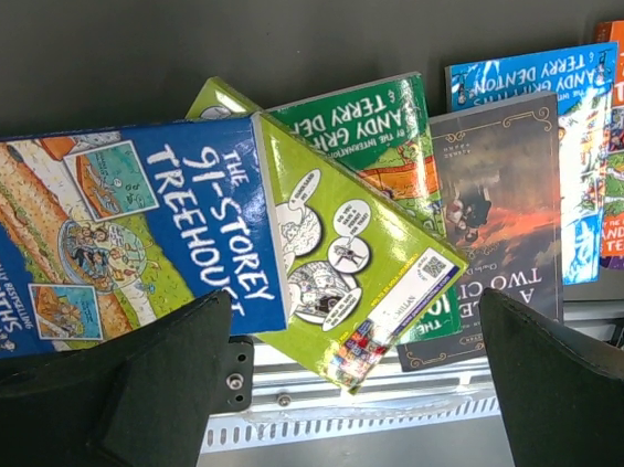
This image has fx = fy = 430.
If this photo were mirrored horizontally, on which side of the blue book at x=580, y=72 would the gripper appear, right or left? Answer: right
Would turning the camera right swing it toward or away from the blue book at x=580, y=72? Answer: toward
